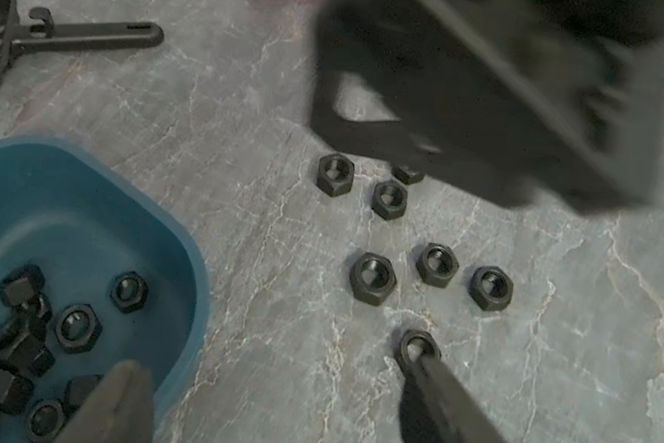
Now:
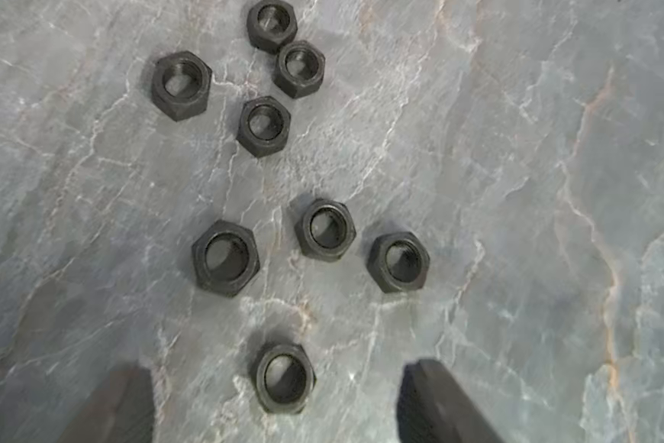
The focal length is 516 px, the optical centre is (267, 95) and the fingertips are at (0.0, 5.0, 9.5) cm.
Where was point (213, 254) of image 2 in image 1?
[369, 272]
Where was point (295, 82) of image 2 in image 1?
[408, 173]
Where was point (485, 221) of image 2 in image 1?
[553, 268]
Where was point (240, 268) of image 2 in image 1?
[383, 284]
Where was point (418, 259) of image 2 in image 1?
[505, 285]
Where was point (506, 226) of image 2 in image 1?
[570, 271]
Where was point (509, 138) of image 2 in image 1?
[565, 213]
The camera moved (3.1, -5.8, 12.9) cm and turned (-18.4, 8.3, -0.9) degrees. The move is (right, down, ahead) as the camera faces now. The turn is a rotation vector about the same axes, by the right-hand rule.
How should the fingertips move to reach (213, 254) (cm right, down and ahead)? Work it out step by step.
Same point in image 1: (369, 272)
Lens distortion: small
Corrected for the turn = (369, 272) rotated by (18.4, -8.3, 0.9) degrees = (288, 99)
Shift in y = 99 − 254 = -155 px
Pixels from centre = 99 − 95 = 4 px
Depth = (focal length × move down − pixels from centre × move ahead) / shift = (516 × (-5.8) − 4 × 12.9) / (-155) = (-2992.8 − 51.6) / (-155) = -3044.4 / (-155) = 19.6 cm
Right of the camera ≈ -2.1 cm
Down from the camera ≈ 5.7 cm
Offset = (right, down, depth) − fingertips = (-2.1, 5.7, 19.6) − (0.0, 5.0, 9.5) = (-2.1, 0.7, 10.1) cm
Would closing now pinch that exact spot? no
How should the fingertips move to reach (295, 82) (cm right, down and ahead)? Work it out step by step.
Same point in image 1: (408, 173)
Lens distortion: small, but non-square pixels can throw off triangulation
Depth ≈ 22.0 cm
Right of the camera = (x − centre x) × depth / focal length = (295 − 267) × 22.0 / 516 = 1.2 cm
Down from the camera = (y − centre y) × depth / focal length = (82 − 95) × 22.0 / 516 = -0.6 cm
Offset = (right, down, depth) − fingertips = (1.2, -0.6, 22.0) − (0.0, 5.0, 9.5) = (1.2, -5.6, 12.5) cm
Would closing now pinch that exact spot? no
